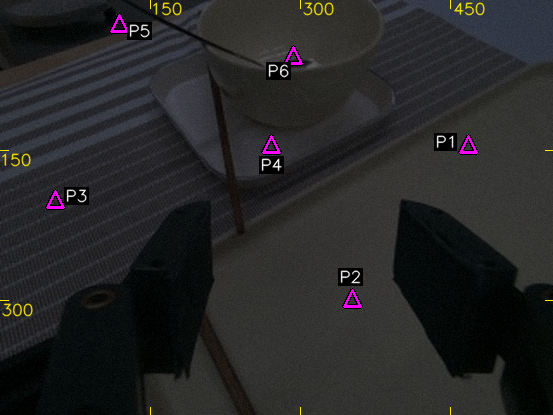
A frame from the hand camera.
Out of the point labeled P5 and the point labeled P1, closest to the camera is the point labeled P1.
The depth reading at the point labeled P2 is 20 cm.
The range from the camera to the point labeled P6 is 30 cm.
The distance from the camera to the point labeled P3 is 24 cm.
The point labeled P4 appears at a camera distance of 27 cm.
